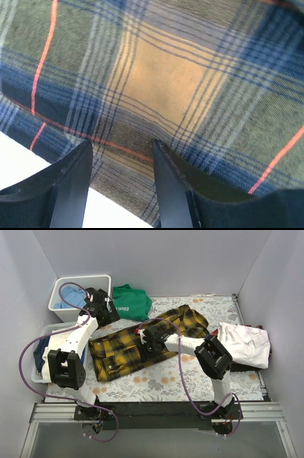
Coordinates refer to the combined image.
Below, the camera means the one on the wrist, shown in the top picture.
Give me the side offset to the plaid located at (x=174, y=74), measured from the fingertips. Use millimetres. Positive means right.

27

